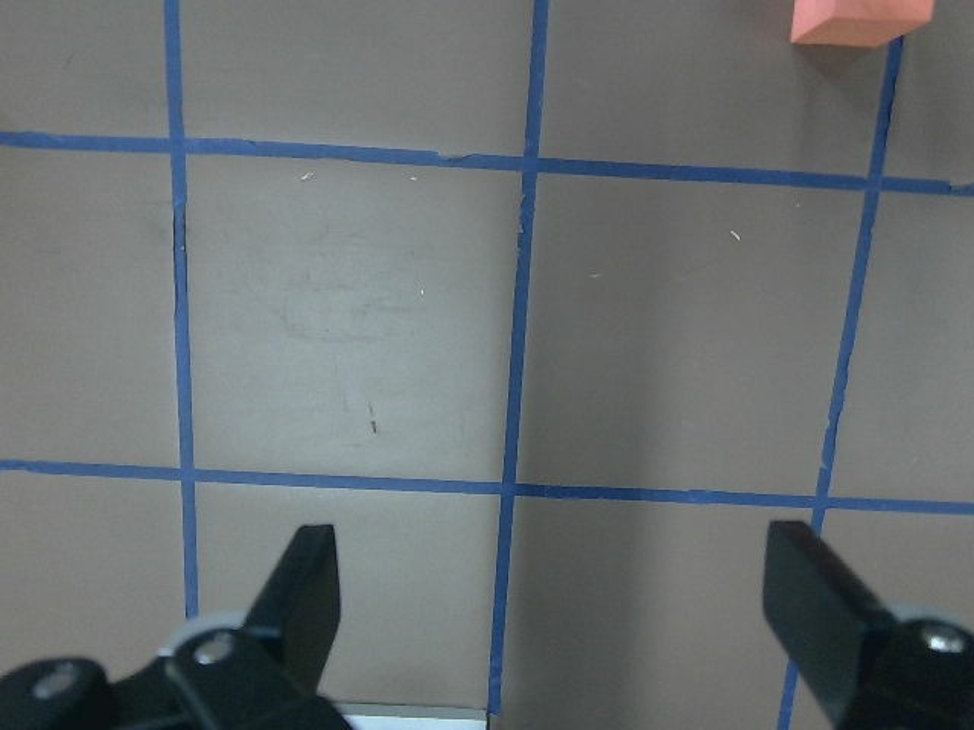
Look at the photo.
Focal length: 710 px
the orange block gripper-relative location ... 20.0 centimetres to the right; 18.2 centimetres up; 30.9 centimetres forward.
